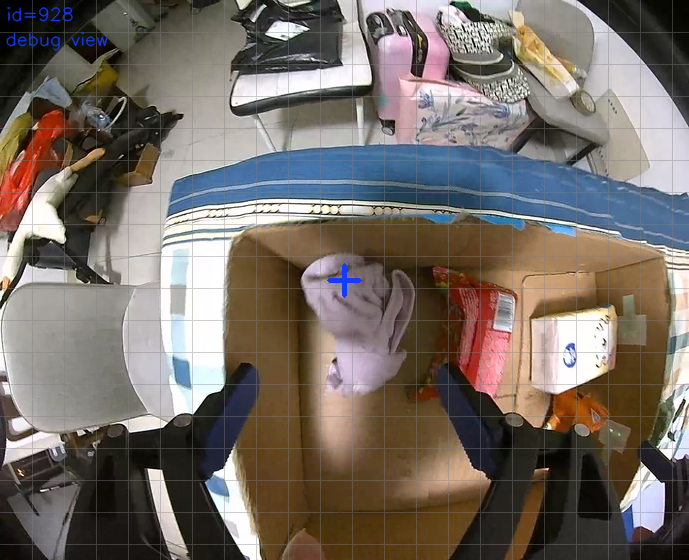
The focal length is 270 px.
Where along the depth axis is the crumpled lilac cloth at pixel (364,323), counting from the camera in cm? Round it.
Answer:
Approximately 14 centimetres
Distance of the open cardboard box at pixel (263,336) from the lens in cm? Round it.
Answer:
Approximately 14 centimetres
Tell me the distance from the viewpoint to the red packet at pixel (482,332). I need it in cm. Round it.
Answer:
Approximately 17 centimetres
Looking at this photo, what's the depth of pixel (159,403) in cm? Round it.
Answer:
Approximately 55 centimetres
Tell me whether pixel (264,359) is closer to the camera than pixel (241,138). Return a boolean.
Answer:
True
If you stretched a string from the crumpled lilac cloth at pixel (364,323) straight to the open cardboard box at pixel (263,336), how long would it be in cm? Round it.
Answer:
Approximately 6 centimetres
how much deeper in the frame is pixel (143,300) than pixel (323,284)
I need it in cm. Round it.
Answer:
Approximately 42 centimetres
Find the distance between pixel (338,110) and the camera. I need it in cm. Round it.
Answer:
Approximately 98 centimetres
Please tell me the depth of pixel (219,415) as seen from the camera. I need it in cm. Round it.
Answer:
Approximately 7 centimetres
